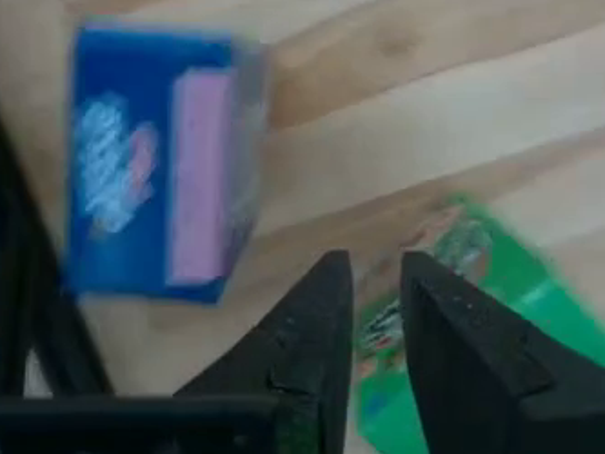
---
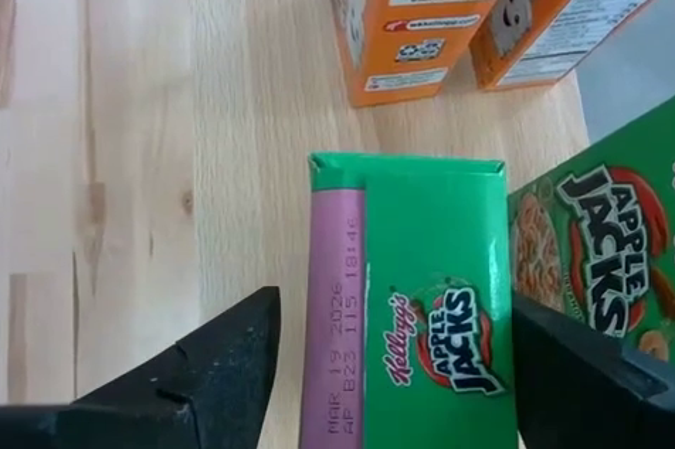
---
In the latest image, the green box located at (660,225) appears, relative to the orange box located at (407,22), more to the right.
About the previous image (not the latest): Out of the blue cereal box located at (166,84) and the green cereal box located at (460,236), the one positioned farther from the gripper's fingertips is the green cereal box.
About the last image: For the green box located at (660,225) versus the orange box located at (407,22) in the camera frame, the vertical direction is down.
